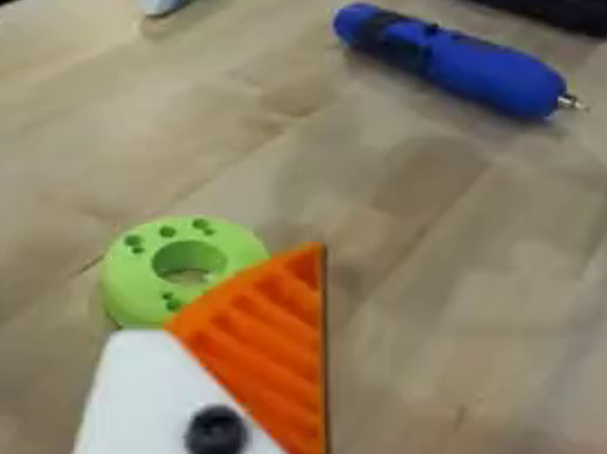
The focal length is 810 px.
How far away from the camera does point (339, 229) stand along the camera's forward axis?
1.609 ft

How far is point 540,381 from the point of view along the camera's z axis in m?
0.399

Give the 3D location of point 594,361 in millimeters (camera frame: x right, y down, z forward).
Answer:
(149, 69, 414)

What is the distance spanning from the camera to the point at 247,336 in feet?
0.532

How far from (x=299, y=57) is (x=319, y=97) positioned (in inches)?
2.96

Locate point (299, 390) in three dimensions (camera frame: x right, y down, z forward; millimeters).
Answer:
(-1, 30, 147)

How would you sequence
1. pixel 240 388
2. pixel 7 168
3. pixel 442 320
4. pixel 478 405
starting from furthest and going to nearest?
pixel 7 168 > pixel 442 320 > pixel 478 405 > pixel 240 388

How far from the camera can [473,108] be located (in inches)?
25.08

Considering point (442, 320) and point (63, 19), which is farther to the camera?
point (63, 19)

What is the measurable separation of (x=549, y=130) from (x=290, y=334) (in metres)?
0.500

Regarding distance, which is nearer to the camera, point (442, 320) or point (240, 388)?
point (240, 388)

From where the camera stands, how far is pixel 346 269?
45.8cm

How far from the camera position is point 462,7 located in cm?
81.7

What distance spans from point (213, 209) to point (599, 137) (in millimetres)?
308

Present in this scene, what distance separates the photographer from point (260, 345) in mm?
161

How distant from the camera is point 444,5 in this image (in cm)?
81.9

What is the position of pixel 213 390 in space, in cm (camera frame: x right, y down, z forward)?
(-1.6, 2.8, 14.1)

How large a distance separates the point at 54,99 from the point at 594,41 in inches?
19.56

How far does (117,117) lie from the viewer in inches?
22.82

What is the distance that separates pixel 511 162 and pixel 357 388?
10.02 inches

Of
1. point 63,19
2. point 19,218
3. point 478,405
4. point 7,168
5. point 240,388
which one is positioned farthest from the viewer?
point 63,19

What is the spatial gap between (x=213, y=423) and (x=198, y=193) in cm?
38.6

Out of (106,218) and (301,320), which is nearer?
(301,320)
